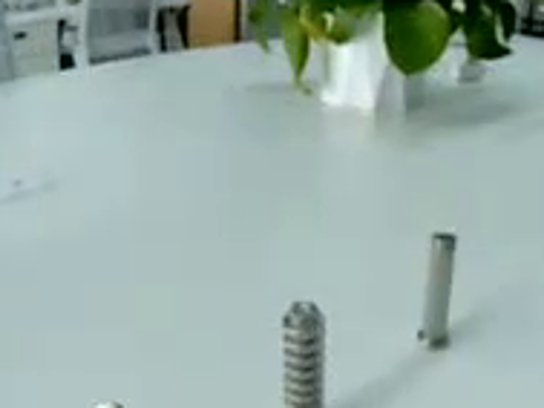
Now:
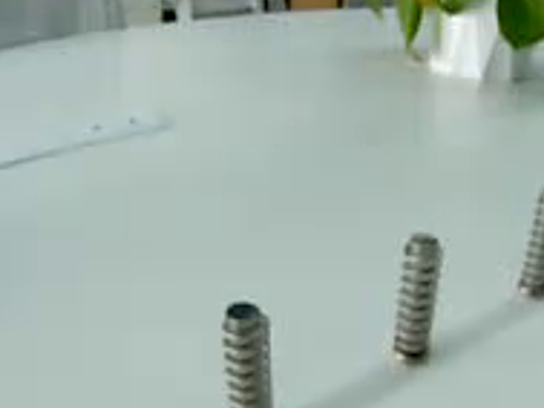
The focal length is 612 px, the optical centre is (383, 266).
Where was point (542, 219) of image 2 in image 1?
[435, 265]
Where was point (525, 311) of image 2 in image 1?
[425, 365]
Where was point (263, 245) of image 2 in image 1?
[149, 314]
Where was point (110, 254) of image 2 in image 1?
out of view
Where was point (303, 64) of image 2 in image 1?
[193, 107]
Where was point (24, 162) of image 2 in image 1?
out of view
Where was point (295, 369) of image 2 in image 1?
out of view
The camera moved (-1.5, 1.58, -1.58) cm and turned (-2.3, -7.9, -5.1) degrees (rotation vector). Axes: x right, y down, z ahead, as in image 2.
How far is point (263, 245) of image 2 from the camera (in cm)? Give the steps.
Same point in image 1: (149, 314)
Lens distortion: too large to triangulate
Estimated depth ~ 34.3 cm
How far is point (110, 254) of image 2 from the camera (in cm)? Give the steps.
Same point in image 1: out of view, so can't triangulate
Estimated depth ~ 32.1 cm
